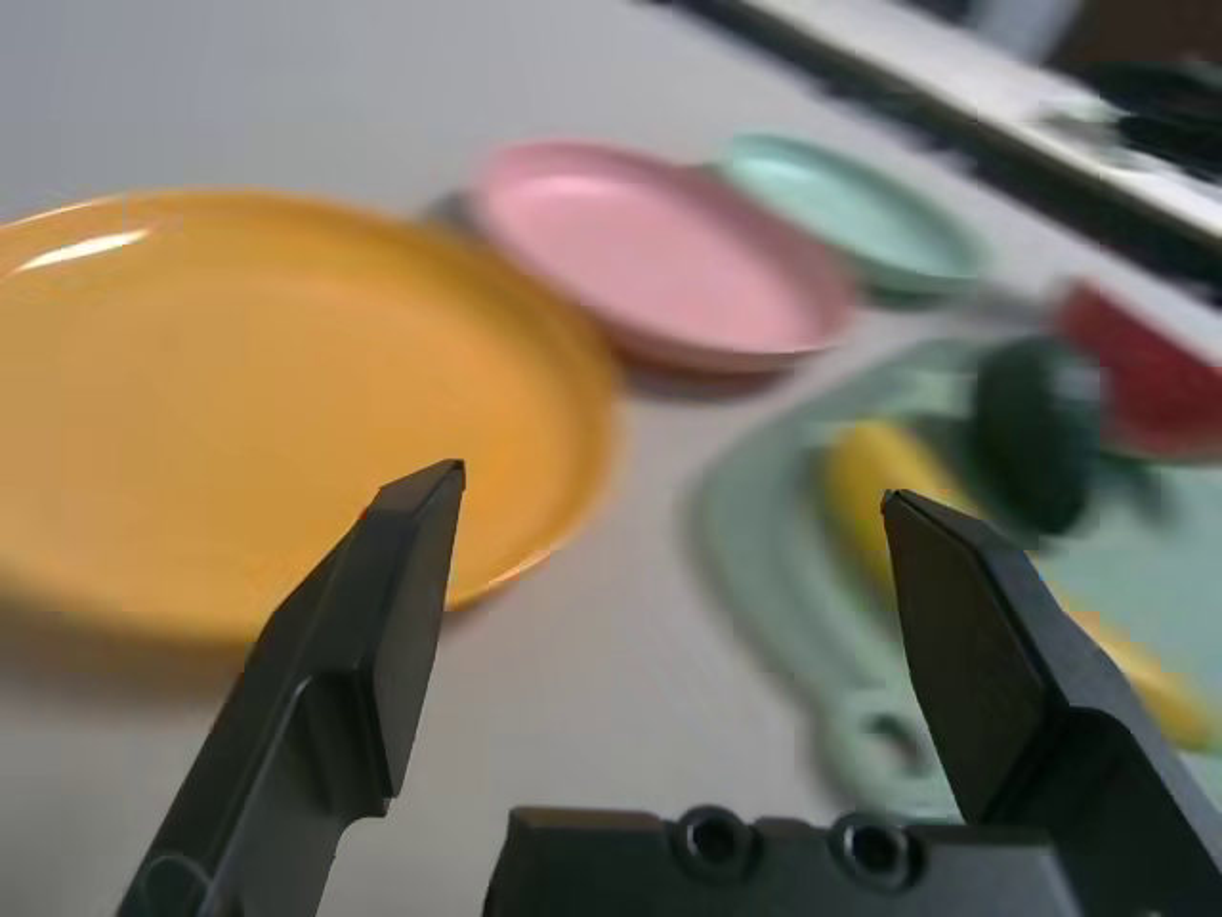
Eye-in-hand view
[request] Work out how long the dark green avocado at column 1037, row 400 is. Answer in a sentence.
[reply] The real-world length of the dark green avocado at column 1037, row 400 comes to approximately 8.0 centimeters.
